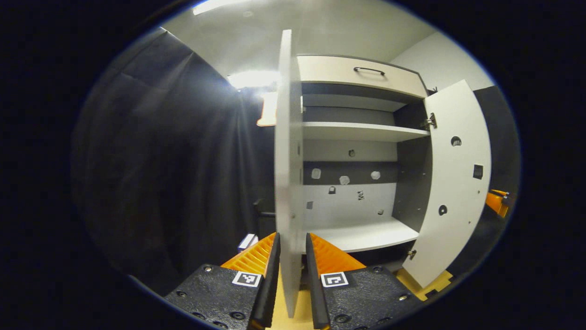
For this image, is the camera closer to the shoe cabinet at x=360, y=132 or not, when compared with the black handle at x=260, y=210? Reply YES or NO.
YES
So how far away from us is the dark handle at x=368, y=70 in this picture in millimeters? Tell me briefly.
The dark handle at x=368, y=70 lies at roughly 387 mm from the camera.
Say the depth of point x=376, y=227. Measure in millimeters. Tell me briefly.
Point x=376, y=227 sits 554 mm from the camera.
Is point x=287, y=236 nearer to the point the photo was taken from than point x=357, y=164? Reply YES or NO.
YES
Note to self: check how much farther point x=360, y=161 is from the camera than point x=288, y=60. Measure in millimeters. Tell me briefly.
Measured from the camera, point x=360, y=161 sits behind point x=288, y=60 by 514 mm.
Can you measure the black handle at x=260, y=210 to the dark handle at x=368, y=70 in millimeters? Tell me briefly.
From the black handle at x=260, y=210 to the dark handle at x=368, y=70 it is 1100 mm.
